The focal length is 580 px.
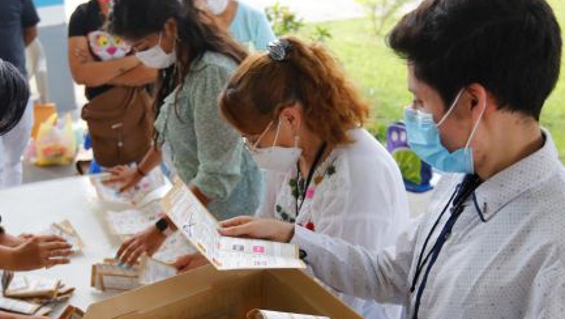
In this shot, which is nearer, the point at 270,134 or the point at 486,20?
the point at 486,20

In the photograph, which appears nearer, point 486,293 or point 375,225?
point 486,293

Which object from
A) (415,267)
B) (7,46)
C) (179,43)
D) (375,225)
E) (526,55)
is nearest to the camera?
(526,55)

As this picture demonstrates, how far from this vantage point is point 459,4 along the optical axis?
1.05m

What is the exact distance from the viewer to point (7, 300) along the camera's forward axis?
5.40ft

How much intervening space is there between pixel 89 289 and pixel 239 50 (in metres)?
1.04

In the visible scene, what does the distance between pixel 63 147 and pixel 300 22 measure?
2.57 meters

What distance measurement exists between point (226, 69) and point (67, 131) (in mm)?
3161

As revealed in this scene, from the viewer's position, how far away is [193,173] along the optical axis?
228cm

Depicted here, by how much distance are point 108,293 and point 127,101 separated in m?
1.78

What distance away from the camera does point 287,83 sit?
162cm

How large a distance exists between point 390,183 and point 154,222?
93 cm

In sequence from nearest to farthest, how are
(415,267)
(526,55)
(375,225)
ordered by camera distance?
1. (526,55)
2. (415,267)
3. (375,225)

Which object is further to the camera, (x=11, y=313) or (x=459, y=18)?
(x=11, y=313)

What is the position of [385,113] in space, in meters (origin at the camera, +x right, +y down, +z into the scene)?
(0.90, -0.40, 5.27)

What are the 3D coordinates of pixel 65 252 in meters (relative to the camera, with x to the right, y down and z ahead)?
(-0.67, 0.29, 1.72)

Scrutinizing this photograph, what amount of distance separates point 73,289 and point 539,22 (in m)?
1.44

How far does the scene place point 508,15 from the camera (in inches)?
40.3

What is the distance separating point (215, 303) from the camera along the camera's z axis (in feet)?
4.12

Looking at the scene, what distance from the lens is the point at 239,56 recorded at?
86.5 inches

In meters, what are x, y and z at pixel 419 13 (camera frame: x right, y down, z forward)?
(0.25, -0.27, 1.12)

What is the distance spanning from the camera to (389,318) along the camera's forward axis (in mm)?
1761

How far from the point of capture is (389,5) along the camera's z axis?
6.60 metres
